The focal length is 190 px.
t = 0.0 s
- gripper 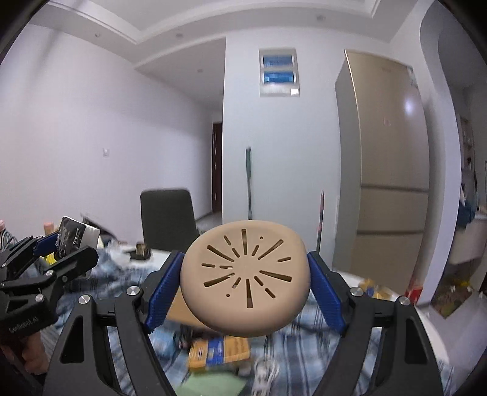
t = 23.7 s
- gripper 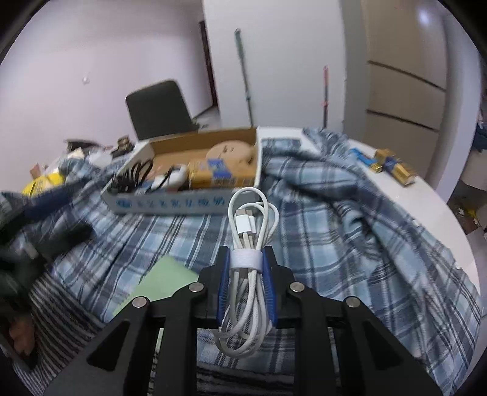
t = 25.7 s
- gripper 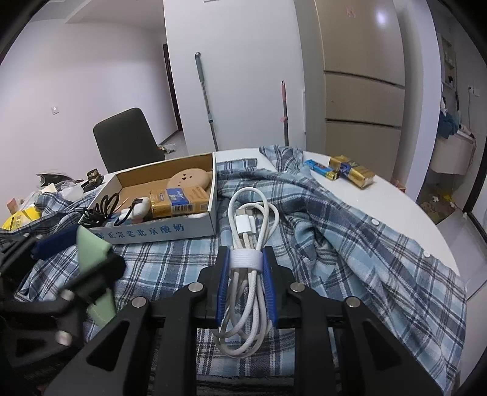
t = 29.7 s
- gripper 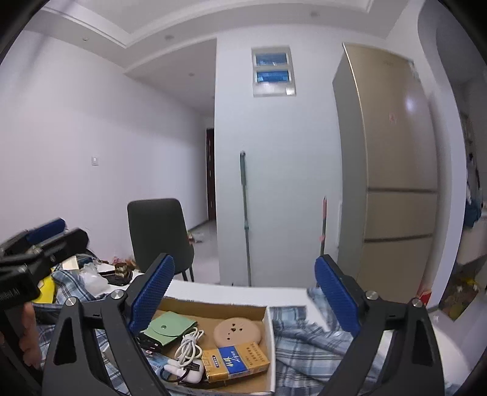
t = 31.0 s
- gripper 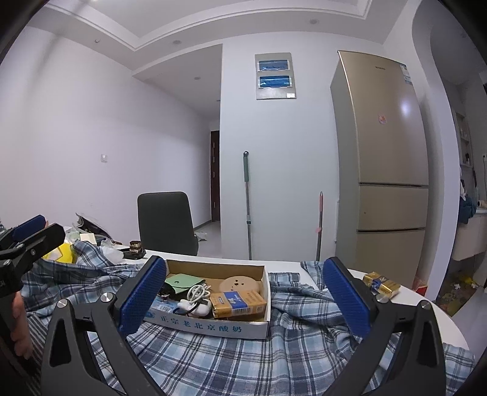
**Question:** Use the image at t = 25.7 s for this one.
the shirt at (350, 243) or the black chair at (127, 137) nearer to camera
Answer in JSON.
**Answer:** {"result": "shirt"}

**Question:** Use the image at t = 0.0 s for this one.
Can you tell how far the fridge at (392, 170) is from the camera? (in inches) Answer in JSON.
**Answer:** {"result_in": 29.5}

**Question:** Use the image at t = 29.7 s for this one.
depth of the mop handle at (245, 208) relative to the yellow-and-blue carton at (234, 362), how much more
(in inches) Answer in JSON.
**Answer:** {"result_in": 47.4}

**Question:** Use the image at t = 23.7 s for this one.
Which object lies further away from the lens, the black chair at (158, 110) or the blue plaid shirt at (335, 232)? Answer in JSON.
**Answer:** {"result": "black chair"}

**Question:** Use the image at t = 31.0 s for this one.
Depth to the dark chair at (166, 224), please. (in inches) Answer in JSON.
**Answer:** {"result_in": 44.7}

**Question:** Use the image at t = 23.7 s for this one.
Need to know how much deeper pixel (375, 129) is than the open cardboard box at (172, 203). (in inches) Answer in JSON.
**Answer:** {"result_in": 18.9}

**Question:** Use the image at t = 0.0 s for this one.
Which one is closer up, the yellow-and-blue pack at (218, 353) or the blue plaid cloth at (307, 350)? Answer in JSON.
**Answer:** {"result": "yellow-and-blue pack"}

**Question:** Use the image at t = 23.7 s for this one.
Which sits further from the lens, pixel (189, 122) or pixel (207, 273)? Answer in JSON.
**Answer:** {"result": "pixel (189, 122)"}

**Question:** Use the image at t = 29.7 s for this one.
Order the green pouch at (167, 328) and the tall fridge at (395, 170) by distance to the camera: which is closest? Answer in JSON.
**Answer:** {"result": "green pouch"}

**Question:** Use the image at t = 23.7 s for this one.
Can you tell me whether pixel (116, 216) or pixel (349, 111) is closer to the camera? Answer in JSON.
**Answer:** {"result": "pixel (116, 216)"}

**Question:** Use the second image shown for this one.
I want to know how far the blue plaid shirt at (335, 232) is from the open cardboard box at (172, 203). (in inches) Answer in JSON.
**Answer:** {"result_in": 7.6}

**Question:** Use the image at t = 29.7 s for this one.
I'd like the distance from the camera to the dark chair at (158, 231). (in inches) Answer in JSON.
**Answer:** {"result_in": 40.8}

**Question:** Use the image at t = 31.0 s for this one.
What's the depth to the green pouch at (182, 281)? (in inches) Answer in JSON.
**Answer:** {"result_in": 13.8}

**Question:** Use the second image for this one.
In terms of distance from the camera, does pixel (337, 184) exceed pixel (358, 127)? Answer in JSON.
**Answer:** {"result": false}

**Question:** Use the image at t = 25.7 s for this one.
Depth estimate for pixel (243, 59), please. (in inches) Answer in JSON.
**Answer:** {"result_in": 39.8}

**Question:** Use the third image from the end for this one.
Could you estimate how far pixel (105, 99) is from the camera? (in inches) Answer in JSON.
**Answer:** {"result_in": 64.3}

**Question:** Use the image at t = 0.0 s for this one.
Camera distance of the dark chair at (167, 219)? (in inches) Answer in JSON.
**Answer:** {"result_in": 45.4}

